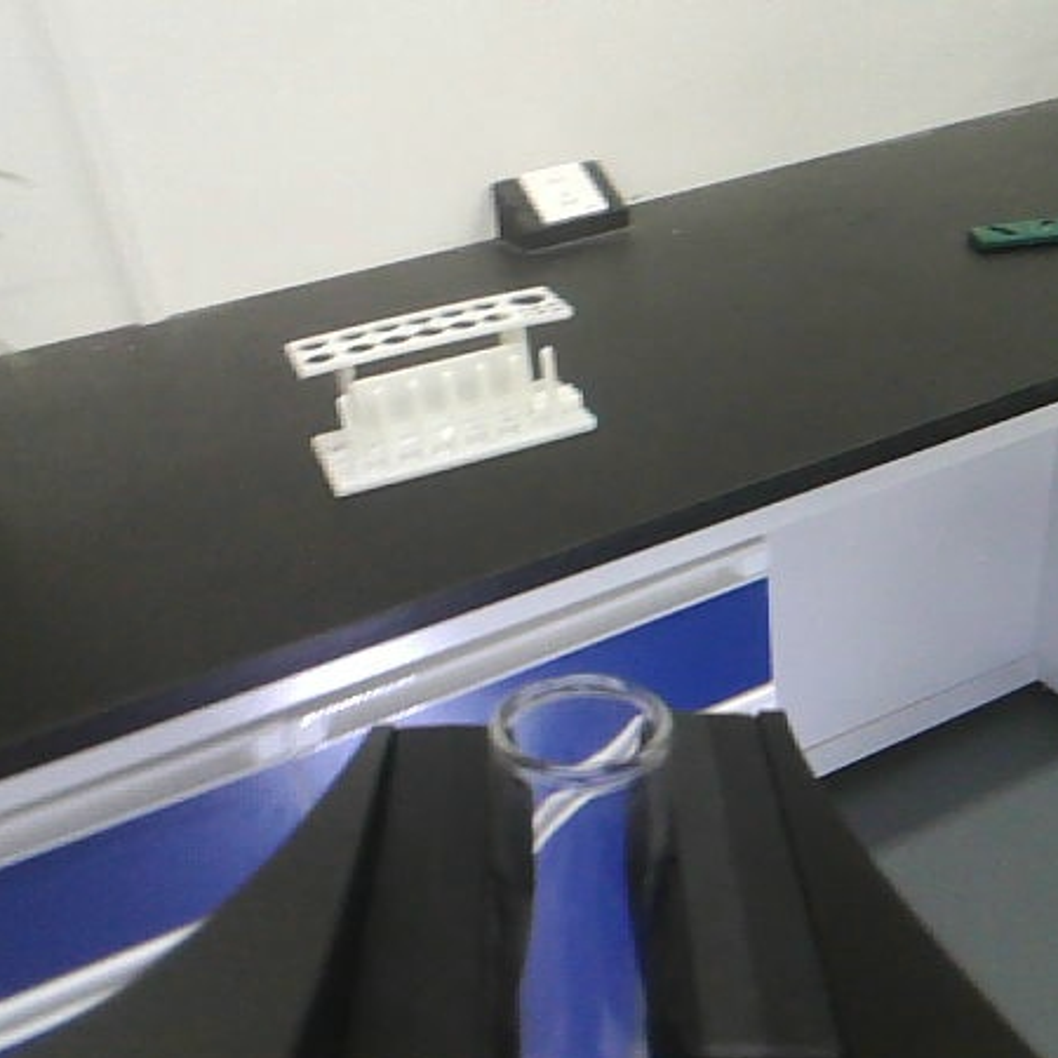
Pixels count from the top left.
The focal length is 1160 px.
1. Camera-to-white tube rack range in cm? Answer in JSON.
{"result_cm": 92.6}
